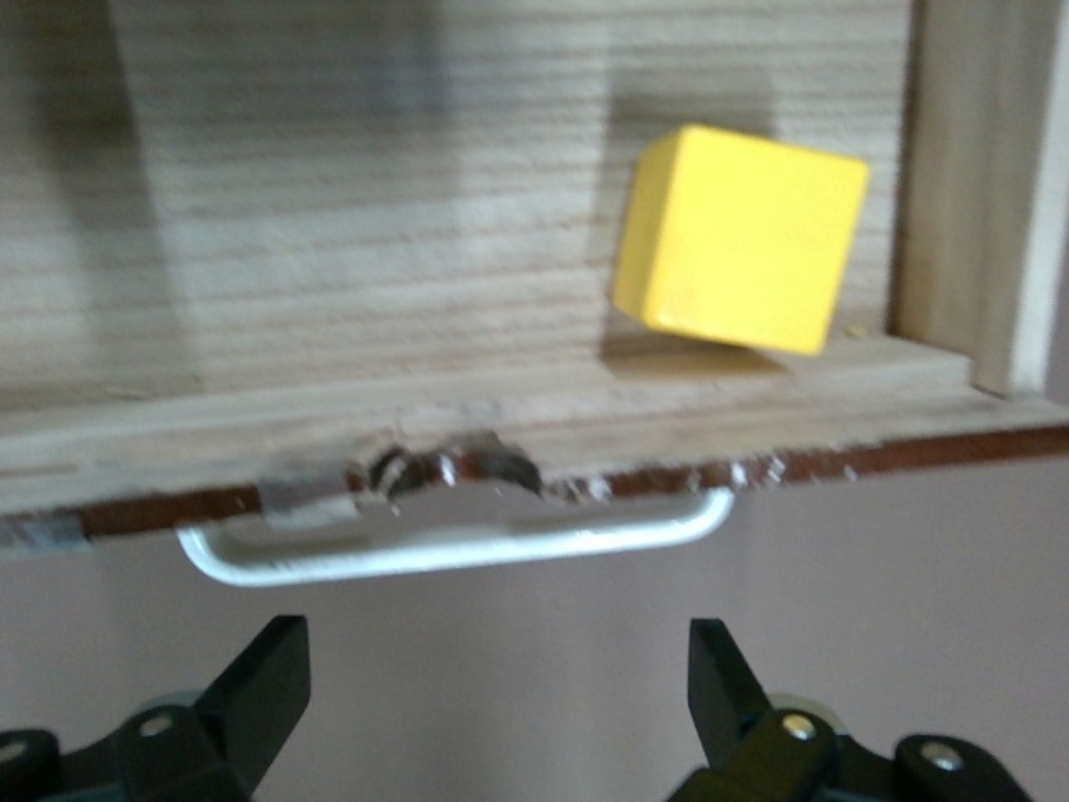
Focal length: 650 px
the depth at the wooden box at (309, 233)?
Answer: The z-distance from the camera to the wooden box at (309, 233) is 198 millimetres.
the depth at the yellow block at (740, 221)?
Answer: The z-distance from the camera to the yellow block at (740, 221) is 160 millimetres.
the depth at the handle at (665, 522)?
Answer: The z-distance from the camera to the handle at (665, 522) is 201 millimetres.
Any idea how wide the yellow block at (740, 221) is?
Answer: The estimated width of the yellow block at (740, 221) is 62 millimetres.
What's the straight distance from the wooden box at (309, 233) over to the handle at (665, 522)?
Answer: Measured point to point, the wooden box at (309, 233) and the handle at (665, 522) are 141 millimetres apart.
